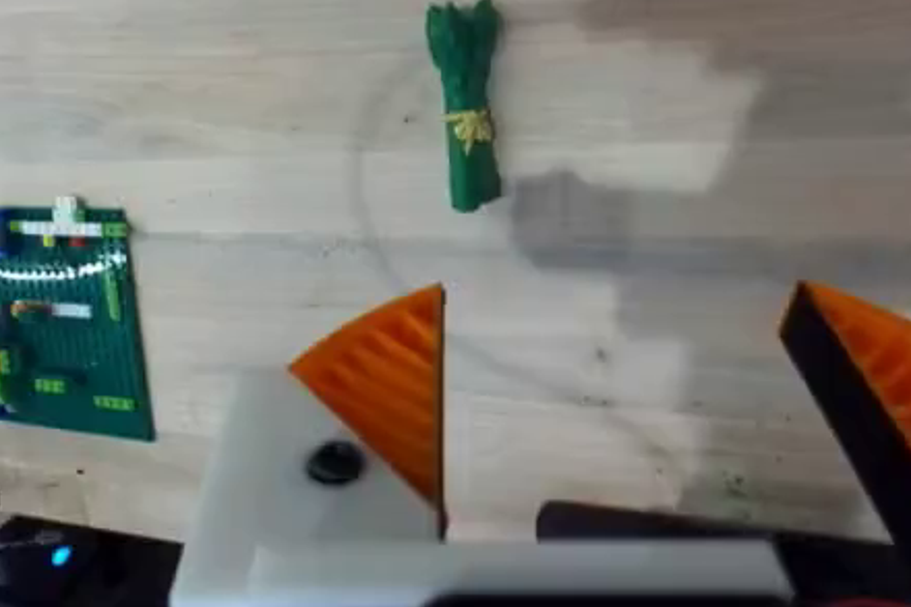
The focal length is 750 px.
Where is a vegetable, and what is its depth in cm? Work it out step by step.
Location: (466, 102)
Endpoints: (462, 7), (465, 212)
Size in pixels = sqrt((465 - 462)^2 + (212 - 7)^2) = 205 px
Actual size: about 9.7 cm
Distance = focal length * actual size / size in pixels = 750 * 9.7 / 205 = 35.5 cm
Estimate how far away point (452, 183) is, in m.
0.38
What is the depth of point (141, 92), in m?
0.46
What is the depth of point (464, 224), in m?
0.41
